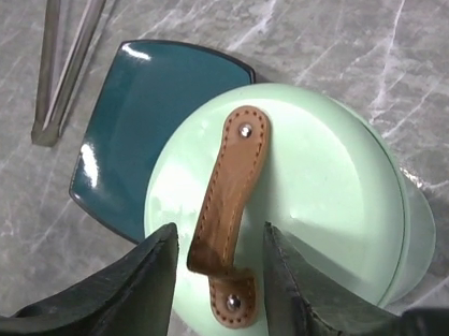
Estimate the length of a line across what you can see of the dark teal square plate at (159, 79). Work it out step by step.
Real size ≈ 19.5 cm
Edge pixels: (84, 210), (200, 46)
Apparent size = √((200 − 84)² + (210 − 46)²) = 201 px
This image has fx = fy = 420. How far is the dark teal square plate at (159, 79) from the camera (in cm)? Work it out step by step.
Depth = focal length × real size ÷ apparent size = 420 × 19.5 ÷ 201 = 40.7 cm
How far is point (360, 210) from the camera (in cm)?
13.8
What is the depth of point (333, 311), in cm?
7.4
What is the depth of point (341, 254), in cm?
14.1
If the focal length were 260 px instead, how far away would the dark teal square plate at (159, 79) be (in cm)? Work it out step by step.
Depth = focal length × real size ÷ apparent size = 260 × 19.5 ÷ 201 = 25.2 cm
